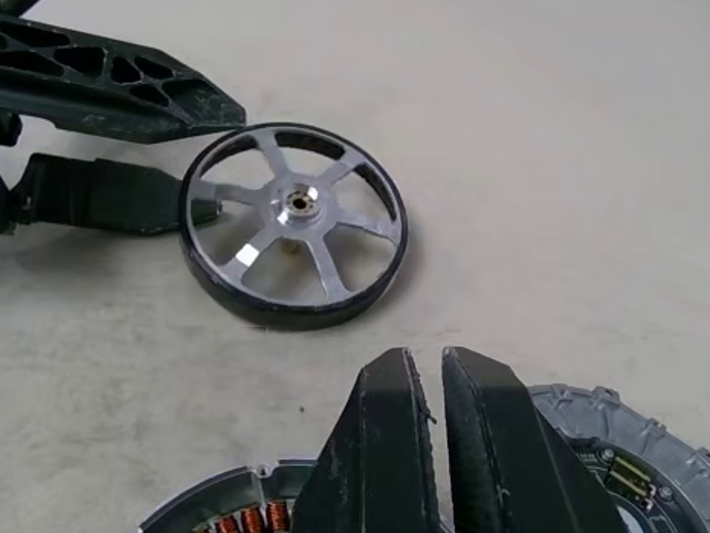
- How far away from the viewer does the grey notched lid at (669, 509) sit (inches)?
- The camera is 5.5 inches from the grey notched lid at (669, 509).
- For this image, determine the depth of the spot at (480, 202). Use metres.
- 0.238 metres.
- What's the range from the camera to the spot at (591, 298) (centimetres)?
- The spot at (591, 298) sits about 20.5 centimetres away.
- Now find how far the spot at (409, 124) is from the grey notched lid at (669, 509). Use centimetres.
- Just about 18.9 centimetres.
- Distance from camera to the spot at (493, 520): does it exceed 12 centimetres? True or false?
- False
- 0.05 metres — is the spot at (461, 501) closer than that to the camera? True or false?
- False
